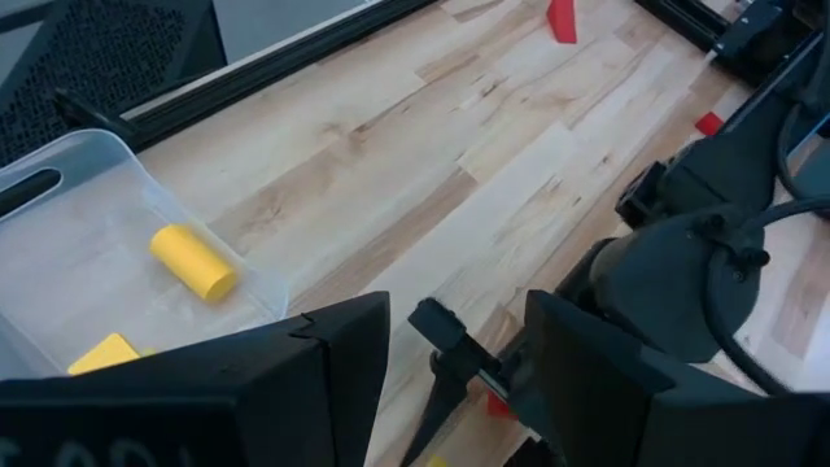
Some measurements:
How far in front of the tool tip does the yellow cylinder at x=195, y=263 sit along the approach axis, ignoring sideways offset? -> 18.8 cm
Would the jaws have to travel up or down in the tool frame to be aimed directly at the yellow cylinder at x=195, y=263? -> Down
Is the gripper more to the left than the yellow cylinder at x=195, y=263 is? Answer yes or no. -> No
